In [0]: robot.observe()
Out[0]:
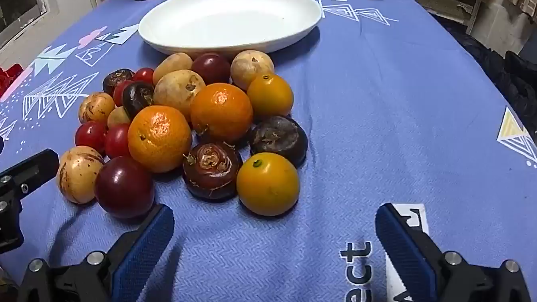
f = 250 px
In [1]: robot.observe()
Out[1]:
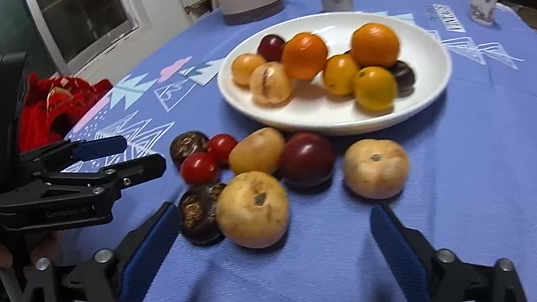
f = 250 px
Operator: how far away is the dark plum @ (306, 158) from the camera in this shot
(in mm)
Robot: 156mm
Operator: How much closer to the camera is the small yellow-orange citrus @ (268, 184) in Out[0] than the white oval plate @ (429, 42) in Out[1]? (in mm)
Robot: 99mm
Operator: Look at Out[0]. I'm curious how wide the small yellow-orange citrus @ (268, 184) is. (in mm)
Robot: 37mm
